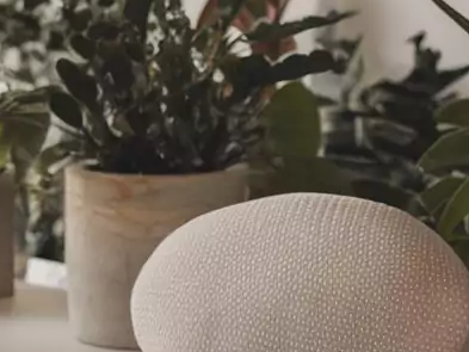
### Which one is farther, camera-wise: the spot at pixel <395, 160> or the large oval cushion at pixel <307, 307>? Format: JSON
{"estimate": "spot at pixel <395, 160>"}

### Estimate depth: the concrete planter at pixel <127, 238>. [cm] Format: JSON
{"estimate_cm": 262}

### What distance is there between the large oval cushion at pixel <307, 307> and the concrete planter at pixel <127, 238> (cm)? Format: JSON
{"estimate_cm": 33}

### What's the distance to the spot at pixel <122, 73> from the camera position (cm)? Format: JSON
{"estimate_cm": 259}

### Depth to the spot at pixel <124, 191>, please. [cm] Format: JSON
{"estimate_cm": 261}

